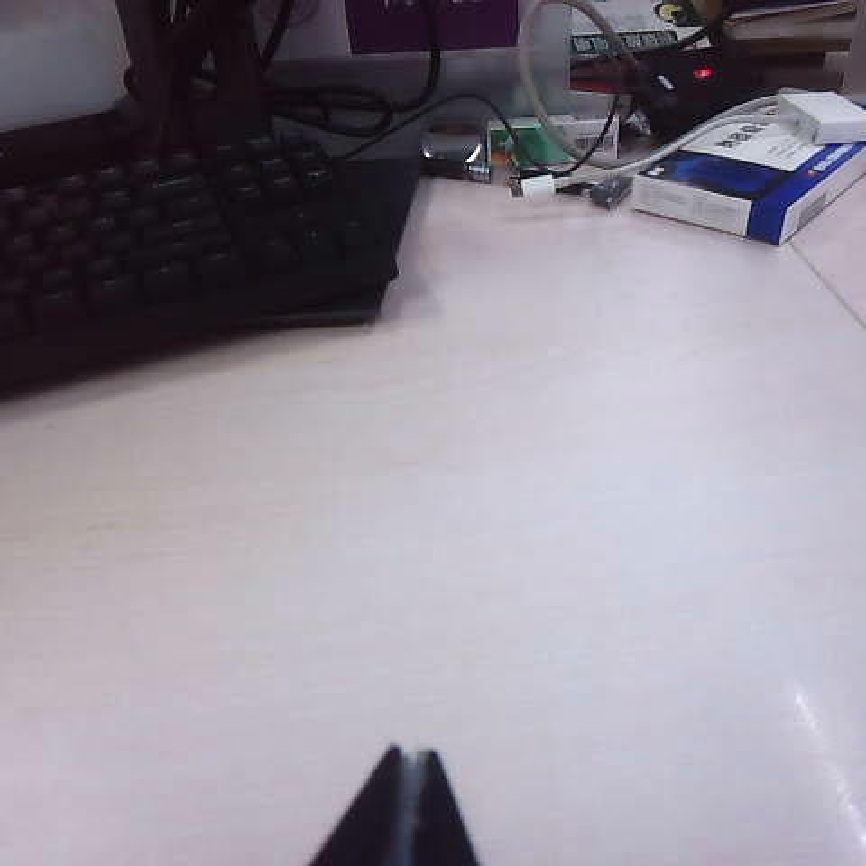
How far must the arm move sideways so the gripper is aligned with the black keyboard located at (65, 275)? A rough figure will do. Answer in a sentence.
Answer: The left-right offset of the black keyboard located at (65, 275) with respect to the end effector is 7 in left.
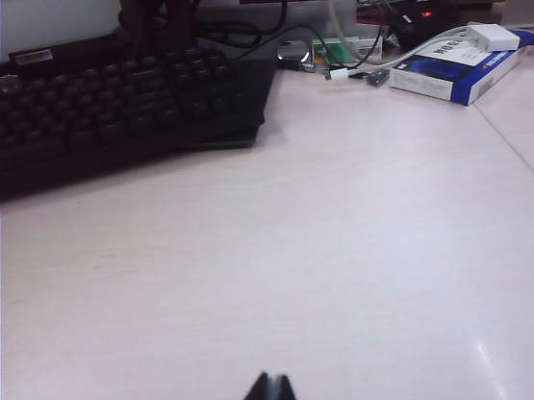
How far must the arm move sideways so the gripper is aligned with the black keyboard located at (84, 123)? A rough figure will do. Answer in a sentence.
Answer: The left-right offset of the black keyboard located at (84, 123) with respect to the end effector is 7 in left.
